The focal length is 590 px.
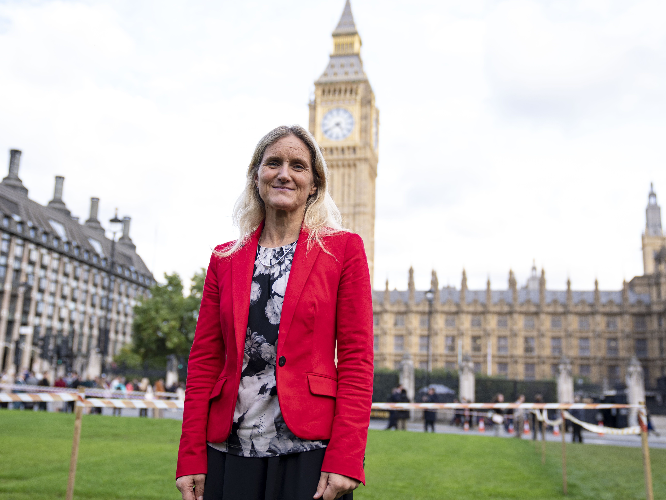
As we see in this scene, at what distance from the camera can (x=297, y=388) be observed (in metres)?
1.90

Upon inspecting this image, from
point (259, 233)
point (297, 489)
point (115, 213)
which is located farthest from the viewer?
point (115, 213)

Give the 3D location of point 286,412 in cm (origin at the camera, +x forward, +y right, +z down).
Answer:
(186, -15, 51)

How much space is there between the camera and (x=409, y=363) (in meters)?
29.3

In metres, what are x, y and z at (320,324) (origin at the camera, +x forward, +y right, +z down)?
(2.01, -0.04, 0.26)

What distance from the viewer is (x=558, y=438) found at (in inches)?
725

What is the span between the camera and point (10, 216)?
51.0 meters

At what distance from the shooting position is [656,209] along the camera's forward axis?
78.3 m

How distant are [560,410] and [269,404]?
852 cm

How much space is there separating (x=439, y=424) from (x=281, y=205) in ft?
81.9

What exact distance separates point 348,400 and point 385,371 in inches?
1476

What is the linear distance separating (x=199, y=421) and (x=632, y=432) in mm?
5784

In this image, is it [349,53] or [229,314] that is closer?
[229,314]

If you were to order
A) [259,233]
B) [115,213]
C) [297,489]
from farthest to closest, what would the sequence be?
[115,213] > [259,233] > [297,489]

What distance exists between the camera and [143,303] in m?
39.7

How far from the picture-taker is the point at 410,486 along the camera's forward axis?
688cm

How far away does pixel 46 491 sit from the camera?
5613 mm

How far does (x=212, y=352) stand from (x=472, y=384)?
1165 inches

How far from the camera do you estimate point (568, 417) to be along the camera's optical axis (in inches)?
474

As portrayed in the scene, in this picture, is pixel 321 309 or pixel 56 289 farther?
pixel 56 289

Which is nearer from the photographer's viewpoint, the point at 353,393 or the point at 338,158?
the point at 353,393

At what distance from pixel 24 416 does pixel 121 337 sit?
60092 millimetres

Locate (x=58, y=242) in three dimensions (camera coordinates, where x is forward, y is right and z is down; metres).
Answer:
(58.12, -27.23, -0.70)
